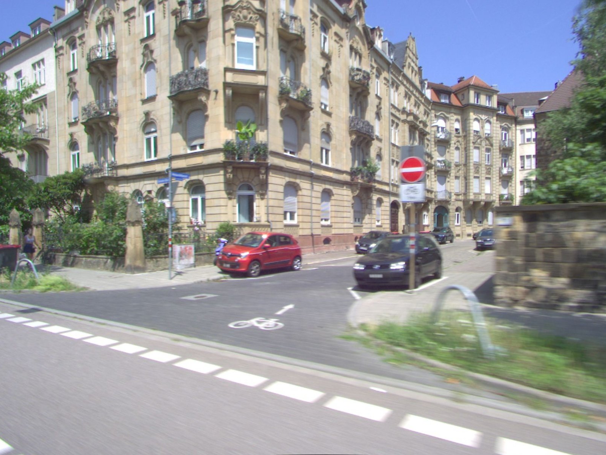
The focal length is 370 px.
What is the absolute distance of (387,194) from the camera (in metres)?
33.9

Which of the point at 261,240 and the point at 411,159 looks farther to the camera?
the point at 261,240

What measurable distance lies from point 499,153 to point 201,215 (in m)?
45.7

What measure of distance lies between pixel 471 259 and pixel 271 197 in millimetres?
11594

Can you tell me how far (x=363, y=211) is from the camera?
29.6 m

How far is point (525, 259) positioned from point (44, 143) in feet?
112

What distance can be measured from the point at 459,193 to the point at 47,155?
44.5 meters

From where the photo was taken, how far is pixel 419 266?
10074 mm

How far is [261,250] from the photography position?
13.8m

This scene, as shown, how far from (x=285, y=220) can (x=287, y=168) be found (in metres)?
2.87

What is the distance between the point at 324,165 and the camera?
82.8 ft

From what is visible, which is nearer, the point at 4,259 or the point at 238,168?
the point at 4,259

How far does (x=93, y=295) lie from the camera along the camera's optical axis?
32.5 ft

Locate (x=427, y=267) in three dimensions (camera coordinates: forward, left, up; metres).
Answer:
(10.36, -3.52, -1.07)

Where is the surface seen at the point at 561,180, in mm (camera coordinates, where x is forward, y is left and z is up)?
(9626, -6891, 1198)

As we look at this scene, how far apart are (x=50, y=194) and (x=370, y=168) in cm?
2186

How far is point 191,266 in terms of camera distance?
15.4 meters

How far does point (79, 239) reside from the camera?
1599cm

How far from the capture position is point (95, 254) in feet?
53.0

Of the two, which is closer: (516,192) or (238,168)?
(238,168)

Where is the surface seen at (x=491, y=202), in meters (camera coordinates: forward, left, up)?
(49.02, -25.40, 3.21)

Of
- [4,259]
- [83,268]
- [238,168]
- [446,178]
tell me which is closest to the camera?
[4,259]

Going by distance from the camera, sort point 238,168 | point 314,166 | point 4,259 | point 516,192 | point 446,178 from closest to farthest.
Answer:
point 4,259, point 238,168, point 314,166, point 446,178, point 516,192
